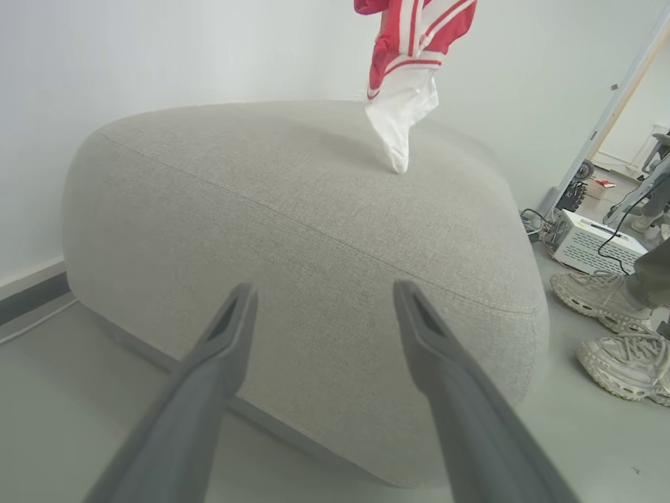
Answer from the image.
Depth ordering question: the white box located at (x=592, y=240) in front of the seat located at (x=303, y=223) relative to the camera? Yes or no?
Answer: No
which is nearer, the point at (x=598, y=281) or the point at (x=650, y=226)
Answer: The point at (x=598, y=281)
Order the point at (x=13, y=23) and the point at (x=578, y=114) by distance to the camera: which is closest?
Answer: The point at (x=13, y=23)
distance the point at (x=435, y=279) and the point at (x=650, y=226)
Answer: 214.0 centimeters
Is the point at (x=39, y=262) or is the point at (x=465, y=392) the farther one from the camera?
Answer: The point at (x=39, y=262)
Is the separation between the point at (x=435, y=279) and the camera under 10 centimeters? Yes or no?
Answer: No
